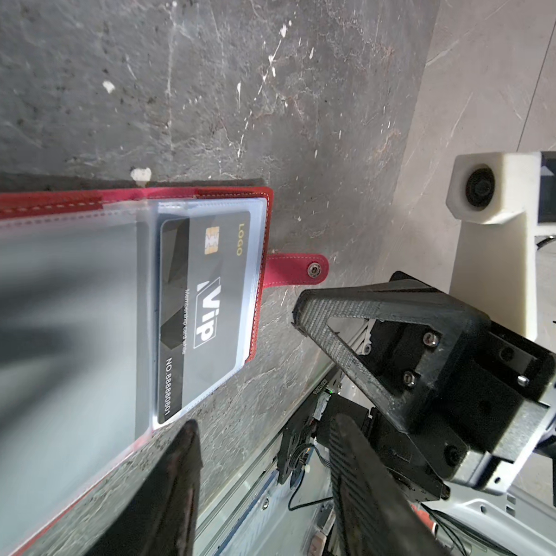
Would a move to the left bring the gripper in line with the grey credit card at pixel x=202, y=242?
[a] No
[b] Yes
[b] Yes
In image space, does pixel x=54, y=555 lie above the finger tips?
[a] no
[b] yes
[a] no
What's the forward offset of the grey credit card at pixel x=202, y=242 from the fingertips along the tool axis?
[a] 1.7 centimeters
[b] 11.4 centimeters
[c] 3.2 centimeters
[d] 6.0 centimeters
[d] 6.0 centimeters
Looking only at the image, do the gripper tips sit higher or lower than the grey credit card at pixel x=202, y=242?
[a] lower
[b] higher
[a] lower
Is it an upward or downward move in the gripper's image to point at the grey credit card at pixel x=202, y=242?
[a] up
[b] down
[a] up
